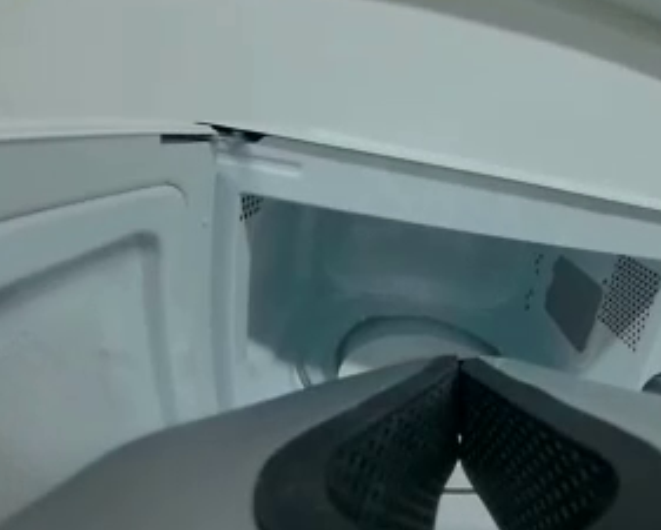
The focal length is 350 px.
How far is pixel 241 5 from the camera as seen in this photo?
2.526ft

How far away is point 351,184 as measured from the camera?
178mm

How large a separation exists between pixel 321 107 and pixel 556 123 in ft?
1.92

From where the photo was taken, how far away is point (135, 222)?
142mm

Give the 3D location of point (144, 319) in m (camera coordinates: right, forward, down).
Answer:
(-0.084, 0.166, 0.026)

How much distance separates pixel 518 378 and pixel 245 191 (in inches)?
6.18

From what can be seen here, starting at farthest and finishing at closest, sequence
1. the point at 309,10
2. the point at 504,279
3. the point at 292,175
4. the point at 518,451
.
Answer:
1. the point at 309,10
2. the point at 504,279
3. the point at 292,175
4. the point at 518,451

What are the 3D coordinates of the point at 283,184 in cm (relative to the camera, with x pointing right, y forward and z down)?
(-2.5, 18.6, -4.0)

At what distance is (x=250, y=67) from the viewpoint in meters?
0.82

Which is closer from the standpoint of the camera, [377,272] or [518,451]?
[518,451]

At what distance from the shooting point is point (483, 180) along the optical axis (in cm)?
16.3

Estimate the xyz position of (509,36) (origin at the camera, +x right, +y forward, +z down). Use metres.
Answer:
(0.394, 0.648, -0.539)

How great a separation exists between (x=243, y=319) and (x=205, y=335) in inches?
1.48

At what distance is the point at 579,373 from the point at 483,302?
0.640 feet

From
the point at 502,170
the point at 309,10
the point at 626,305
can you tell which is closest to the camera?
the point at 502,170

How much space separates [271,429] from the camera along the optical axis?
0.08 meters

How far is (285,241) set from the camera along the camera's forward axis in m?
0.39

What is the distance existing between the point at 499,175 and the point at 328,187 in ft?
0.29

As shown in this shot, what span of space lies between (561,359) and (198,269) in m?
0.33

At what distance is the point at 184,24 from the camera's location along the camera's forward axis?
816mm

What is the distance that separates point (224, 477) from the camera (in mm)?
65

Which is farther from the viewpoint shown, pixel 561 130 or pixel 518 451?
pixel 561 130

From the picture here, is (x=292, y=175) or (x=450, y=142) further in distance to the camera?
(x=450, y=142)
